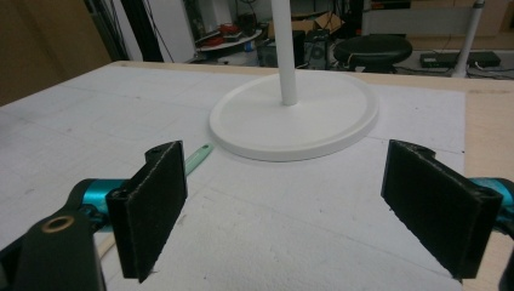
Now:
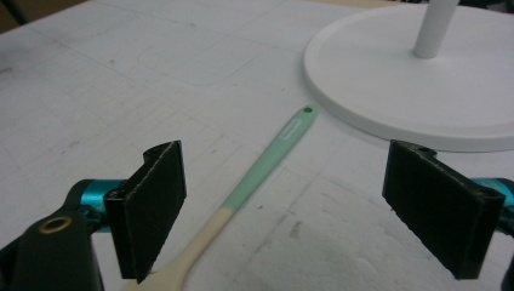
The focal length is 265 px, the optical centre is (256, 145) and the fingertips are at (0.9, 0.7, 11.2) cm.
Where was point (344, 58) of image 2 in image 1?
[237, 111]
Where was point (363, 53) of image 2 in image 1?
[250, 106]
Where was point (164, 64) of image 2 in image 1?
[111, 128]
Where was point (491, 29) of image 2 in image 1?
[329, 83]
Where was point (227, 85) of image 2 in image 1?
[155, 137]
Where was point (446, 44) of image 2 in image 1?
[303, 95]
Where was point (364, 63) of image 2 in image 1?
[249, 113]
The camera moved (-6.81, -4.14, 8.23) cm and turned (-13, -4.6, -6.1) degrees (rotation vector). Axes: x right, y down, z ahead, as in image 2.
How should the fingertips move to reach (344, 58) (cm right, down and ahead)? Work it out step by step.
Same point in image 1: (237, 111)
Lens distortion: small
Without the rotation = (237, 111) rotated by (13, 4.6, 6.1) degrees = (265, 46)
Parallax in x = 265 - 344 = -79 px
Pixels from centre = 265 - 256 = 9 px
Depth = (focal length * move right - pixels from centre * move ahead) / parallax = (265 * (-6.81) - 9 * 8.23) / (-79) = (-1804.65 - 74.07) / (-79) = -1878.72 / (-79) = 23.8 cm
Right of the camera = (x - centre x) * depth / focal length = (344 - 256) * 23.8 / 265 = 7.9 cm
Down from the camera = (y - centre y) * depth / focal length = (58 - 145) * 23.8 / 265 = -7.8 cm
From the fingertips = (right, down, depth) - fingertips = (7.9, -7.8, 23.8) - (0.9, 0.7, 11.2) = (7.0, -8.5, 12.6) cm
Would closing now pinch that exact spot? no
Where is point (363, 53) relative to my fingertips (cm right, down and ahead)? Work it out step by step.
Same point in image 1: (250, 106)
Lens distortion: small
Without the rotation = (250, 106) rotated by (13, 4.6, 6.1) degrees = (279, 42)
Parallax in x = 279 - 363 = -84 px
Pixels from centre = 279 - 256 = 23 px
Depth = (focal length * move right - pixels from centre * move ahead) / parallax = (265 * (-6.81) - 23 * 8.23) / (-84) = (-1804.65 - 189.29) / (-84) = -1993.94 / (-84) = 23.7 cm
Right of the camera = (x - centre x) * depth / focal length = (363 - 256) * 23.7 / 265 = 9.6 cm
Down from the camera = (y - centre y) * depth / focal length = (53 - 145) * 23.7 / 265 = -8.2 cm
From the fingertips = (right, down, depth) - fingertips = (9.6, -8.2, 23.7) - (0.9, 0.7, 11.2) = (8.7, -8.9, 12.5) cm
Would closing now pinch that exact spot? no
